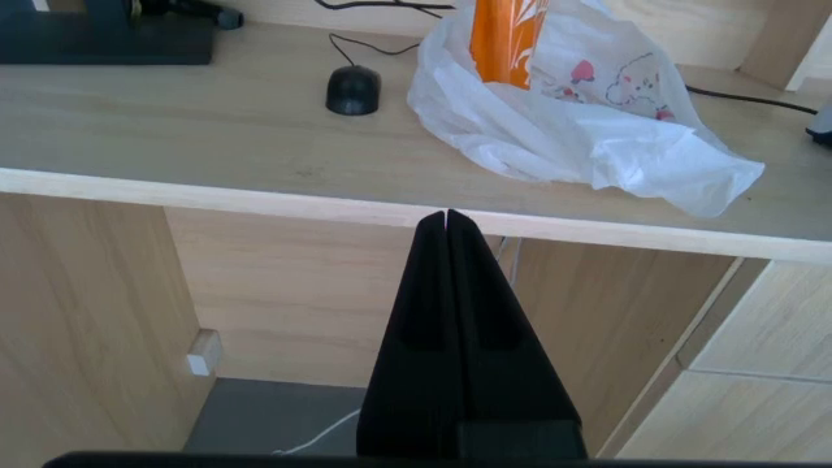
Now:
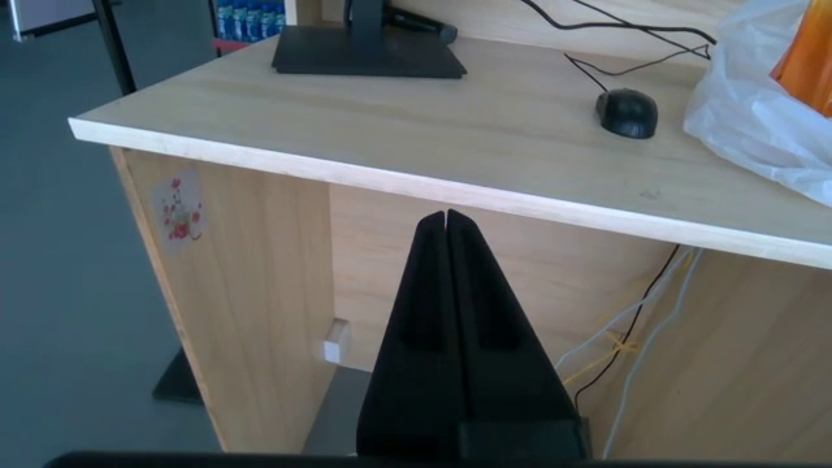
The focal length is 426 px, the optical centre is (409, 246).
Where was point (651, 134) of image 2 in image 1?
[372, 110]
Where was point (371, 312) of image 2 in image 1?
[237, 318]
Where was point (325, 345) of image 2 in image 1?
[189, 358]
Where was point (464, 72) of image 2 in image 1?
[210, 56]
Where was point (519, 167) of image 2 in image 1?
[180, 153]
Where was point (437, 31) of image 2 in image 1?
[215, 16]
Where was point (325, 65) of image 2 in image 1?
[40, 59]
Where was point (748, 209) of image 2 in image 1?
[407, 178]
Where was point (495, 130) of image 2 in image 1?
[190, 117]
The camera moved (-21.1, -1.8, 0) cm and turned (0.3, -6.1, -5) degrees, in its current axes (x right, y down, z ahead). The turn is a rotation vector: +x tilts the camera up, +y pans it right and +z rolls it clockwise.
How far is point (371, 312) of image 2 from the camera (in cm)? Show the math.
In image 1: (237, 318)
Lens distortion: small
Without the rotation = (237, 318) rotated by (-0.3, 6.1, 5) degrees = (282, 305)
Parallax in x = 282 - 371 = -89 px
Pixels from centre = 282 - 409 = -127 px
Depth = (focal length * move right - pixels from centre * move ahead) / parallax = (426 * (-21.1) - (-127) * 0) / (-89) = (-8988.6 - 0) / (-89) = -8988.6 / (-89) = 101.0 cm
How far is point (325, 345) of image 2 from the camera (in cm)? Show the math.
In image 1: (189, 358)
Lens distortion: small
Without the rotation = (189, 358) rotated by (-0.3, 6.1, 5) degrees = (235, 338)
Parallax in x = 235 - 325 = -90 px
Pixels from centre = 235 - 409 = -174 px
Depth = (focal length * move right - pixels from centre * move ahead) / parallax = (426 * (-21.1) - (-174) * 0) / (-90) = (-8988.6 - 0) / (-90) = -8988.6 / (-90) = 99.9 cm
